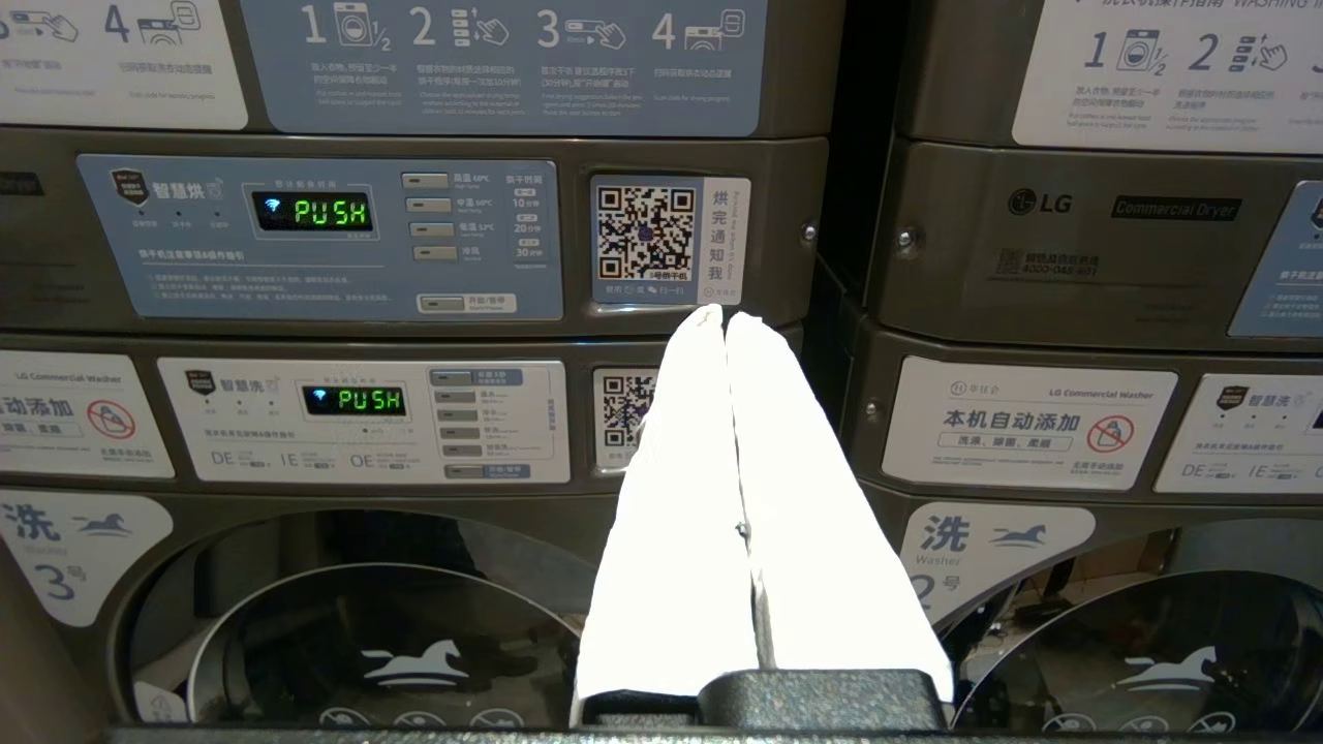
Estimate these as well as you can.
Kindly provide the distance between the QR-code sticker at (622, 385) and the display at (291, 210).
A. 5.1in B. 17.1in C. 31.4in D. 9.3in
D. 9.3in
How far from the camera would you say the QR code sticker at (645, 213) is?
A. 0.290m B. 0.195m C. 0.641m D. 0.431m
D. 0.431m
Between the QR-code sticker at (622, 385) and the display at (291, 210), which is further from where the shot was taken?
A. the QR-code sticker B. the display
A. the QR-code sticker
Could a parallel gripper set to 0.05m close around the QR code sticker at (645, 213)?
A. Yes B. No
B. No
